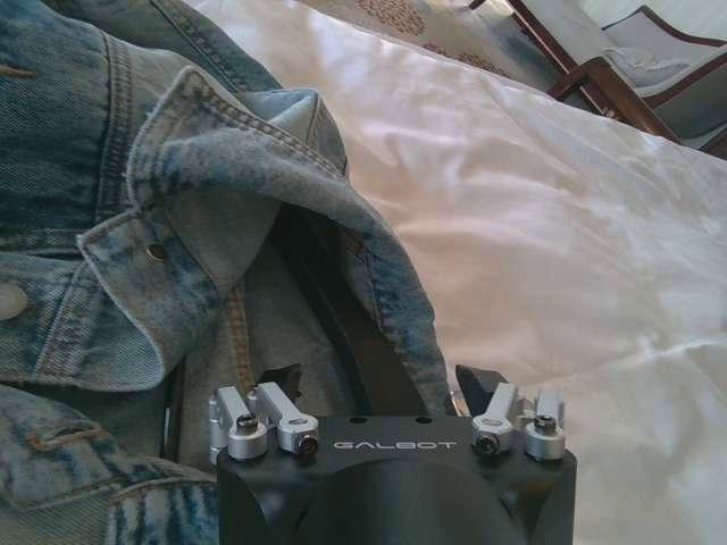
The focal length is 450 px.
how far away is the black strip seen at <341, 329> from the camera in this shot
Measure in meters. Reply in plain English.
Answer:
Relative to the camera, the black strip seen at <341, 329> sits at a depth of 0.255 m.
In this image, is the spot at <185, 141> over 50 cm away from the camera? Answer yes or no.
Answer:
No.
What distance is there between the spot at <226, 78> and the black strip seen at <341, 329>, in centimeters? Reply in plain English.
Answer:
The spot at <226, 78> and the black strip seen at <341, 329> are 20.5 cm apart.
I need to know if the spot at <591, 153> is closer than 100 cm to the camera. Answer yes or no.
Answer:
Yes.
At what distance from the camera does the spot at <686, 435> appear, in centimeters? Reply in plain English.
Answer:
From where the picture was taken, the spot at <686, 435> is about 35.6 cm away.
